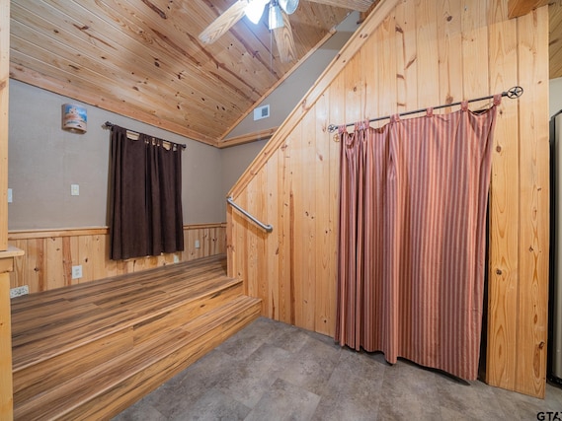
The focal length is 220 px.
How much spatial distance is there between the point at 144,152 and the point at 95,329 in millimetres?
2184

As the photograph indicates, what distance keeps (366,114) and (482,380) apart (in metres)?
1.96

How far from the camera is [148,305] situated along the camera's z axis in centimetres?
174

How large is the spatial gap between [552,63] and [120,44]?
12.3ft

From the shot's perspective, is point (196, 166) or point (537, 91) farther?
point (196, 166)

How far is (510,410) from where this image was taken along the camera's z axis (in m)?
1.27

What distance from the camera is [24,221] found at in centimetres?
194

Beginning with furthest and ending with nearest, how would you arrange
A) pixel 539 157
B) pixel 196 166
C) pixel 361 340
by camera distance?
pixel 196 166 > pixel 361 340 > pixel 539 157

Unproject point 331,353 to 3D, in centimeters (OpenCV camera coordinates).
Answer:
(38, 109, 171)

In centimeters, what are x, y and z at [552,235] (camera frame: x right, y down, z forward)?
(175, 16, 154)

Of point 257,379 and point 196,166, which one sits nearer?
point 257,379

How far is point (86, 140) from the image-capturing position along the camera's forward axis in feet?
7.71

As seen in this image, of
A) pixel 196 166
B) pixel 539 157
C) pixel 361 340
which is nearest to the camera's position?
pixel 539 157

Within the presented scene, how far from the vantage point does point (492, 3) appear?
57.1 inches

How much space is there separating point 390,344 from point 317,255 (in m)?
0.79

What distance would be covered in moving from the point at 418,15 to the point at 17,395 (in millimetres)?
3264

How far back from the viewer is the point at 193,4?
2.06 m

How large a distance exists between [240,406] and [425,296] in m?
1.33

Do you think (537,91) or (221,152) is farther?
(221,152)

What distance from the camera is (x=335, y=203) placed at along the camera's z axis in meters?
1.88

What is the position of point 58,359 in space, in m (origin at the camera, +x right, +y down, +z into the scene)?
(-1.21, 0.81, 1.13)

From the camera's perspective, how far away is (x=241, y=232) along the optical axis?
2.33 metres

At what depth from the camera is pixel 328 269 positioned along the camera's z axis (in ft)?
6.29
